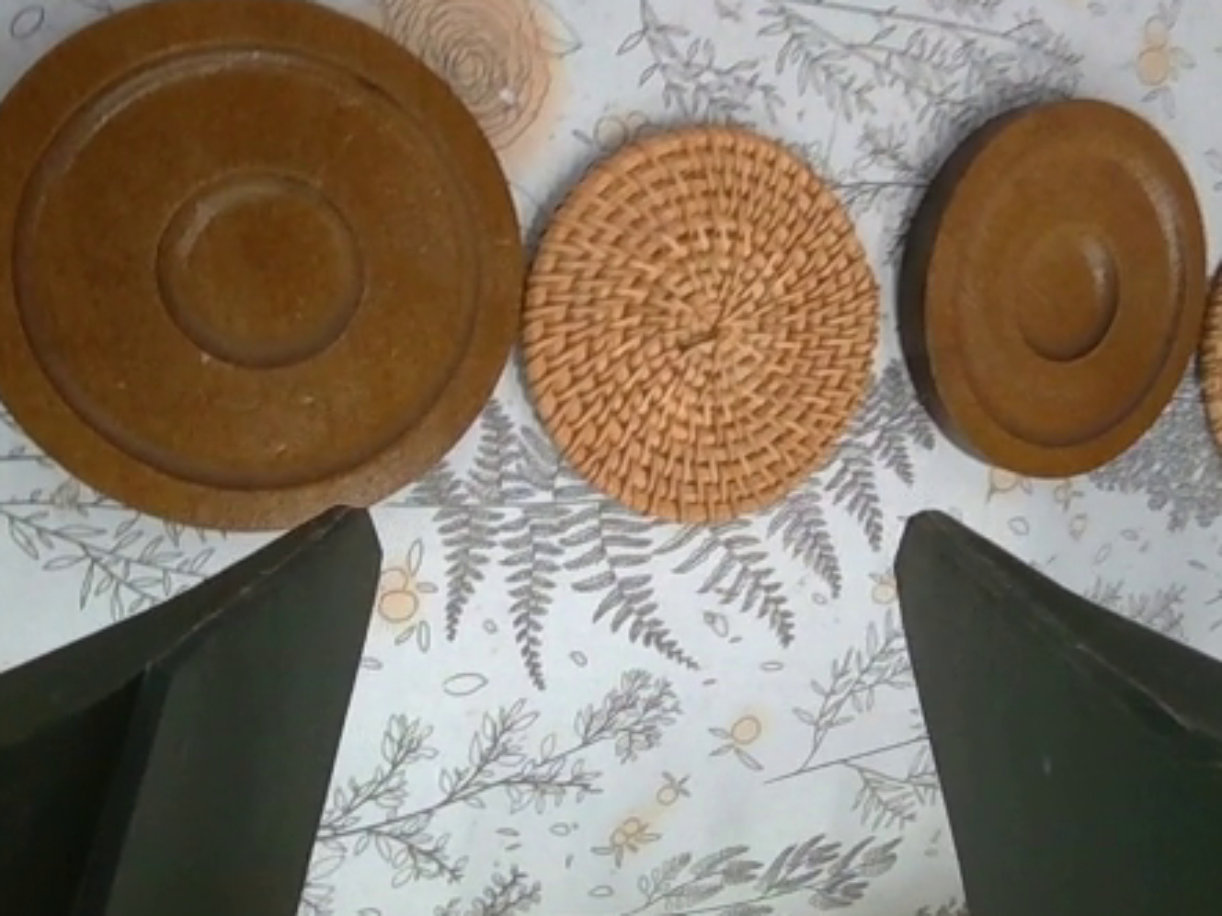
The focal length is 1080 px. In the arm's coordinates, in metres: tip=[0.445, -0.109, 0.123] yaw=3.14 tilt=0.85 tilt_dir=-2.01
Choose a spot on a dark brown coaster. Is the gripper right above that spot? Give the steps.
Dark brown coaster: pixel (241, 260)
Spot straight below the gripper: (449, 431)
Error right in the image ≈ -0.041 m
Error up in the image ≈ 0.038 m
Image right, in the arm's axes = (cos(yaw), sin(yaw)) = (cos(3.14), sin(3.14)) = (-1.000, 0.002)
Image up, in the arm's axes = (-sin(yaw), cos(yaw)) = (-0.002, -1.000)
Move = error right · image right + error up · image up = -0.041 · (-1.000, 0.002) + 0.038 · (-0.002, -1.000) = (0.041, -0.038) m
New position = tip + move = (0.445, -0.109) + (0.041, -0.038) = (0.486, -0.147) m
Distance to move = √(0.041² + (-0.038)²) = 0.056 m
Lined up (within 0.02 m)? 0.056 ≥ 0.02, so no
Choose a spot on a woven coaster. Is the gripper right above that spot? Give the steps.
Woven coaster: pixel (699, 293)
Spot straight below the gripper: (449, 431)
Error right in the image ≈ 0.064 m
Error up in the image ≈ 0.029 m
Image right, in the arm's axes = (cos(yaw), sin(yaw)) = (cos(3.14), sin(3.14)) = (-1.000, 0.002)
Image up, in the arm's axes = (-sin(yaw), cos(yaw)) = (-0.002, -1.000)
Move = error right · image right + error up · image up = 0.064 · (-1.000, 0.002) + 0.029 · (-0.002, -1.000) = (-0.064, -0.029) m
New position = tip + move = (0.445, -0.109) + (-0.064, -0.029) = (0.381, -0.138) m
Distance to move = √((-0.064)² + (-0.029)²) = 0.070 m
Lined up (within 0.02 m)? 0.070 ≥ 0.02, so no
